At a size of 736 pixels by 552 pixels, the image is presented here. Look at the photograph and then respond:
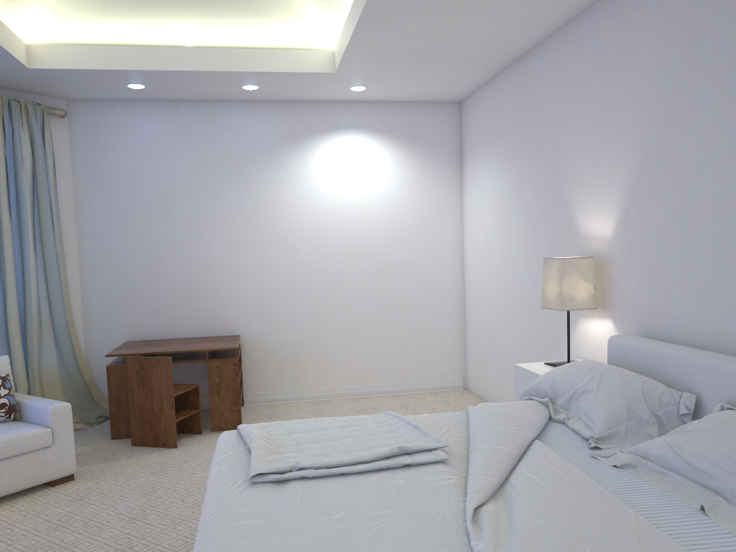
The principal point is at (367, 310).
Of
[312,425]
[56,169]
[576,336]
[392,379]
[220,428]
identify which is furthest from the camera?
[392,379]

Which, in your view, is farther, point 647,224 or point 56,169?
point 56,169

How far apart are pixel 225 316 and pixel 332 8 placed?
2.50 metres

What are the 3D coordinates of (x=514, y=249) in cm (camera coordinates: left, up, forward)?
(-103, 42, 448)

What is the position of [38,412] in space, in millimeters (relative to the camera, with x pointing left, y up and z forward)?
(1860, -576, 3592)

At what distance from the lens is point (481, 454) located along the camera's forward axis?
2120 mm

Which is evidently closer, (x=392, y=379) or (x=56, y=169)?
(x=56, y=169)

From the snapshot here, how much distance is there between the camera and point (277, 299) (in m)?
5.33

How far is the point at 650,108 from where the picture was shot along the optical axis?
289cm

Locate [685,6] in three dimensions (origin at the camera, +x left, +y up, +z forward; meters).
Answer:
(-1.31, 1.26, 2.63)

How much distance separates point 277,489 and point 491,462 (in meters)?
0.68

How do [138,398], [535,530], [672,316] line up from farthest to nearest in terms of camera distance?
[138,398] > [672,316] > [535,530]

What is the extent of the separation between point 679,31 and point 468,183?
274 centimetres

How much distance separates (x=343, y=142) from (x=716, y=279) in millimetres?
3449

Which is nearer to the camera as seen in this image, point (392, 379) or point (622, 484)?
point (622, 484)

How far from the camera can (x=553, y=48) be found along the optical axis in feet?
12.4

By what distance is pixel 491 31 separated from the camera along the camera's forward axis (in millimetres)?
3702

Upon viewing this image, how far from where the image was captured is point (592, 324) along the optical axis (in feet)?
11.4

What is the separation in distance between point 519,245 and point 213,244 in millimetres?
2448

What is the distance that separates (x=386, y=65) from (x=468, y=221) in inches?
63.1

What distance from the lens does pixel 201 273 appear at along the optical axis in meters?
5.20

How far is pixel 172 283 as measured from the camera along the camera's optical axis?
517 cm

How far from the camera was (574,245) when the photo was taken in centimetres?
364
